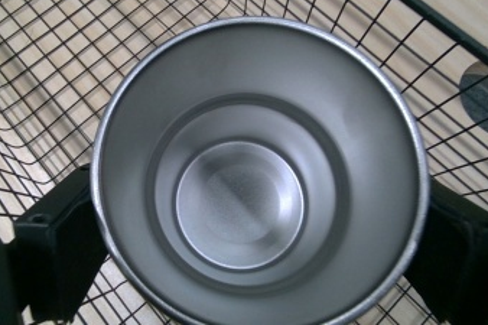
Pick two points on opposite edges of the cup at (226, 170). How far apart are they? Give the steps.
Physical size ≈ 6.7 cm
Endpoints: (94, 170), (426, 170)
Apparent size = 426 - 94 = 332 px
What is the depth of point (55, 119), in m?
0.173
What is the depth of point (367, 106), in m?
0.073
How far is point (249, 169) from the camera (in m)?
0.112
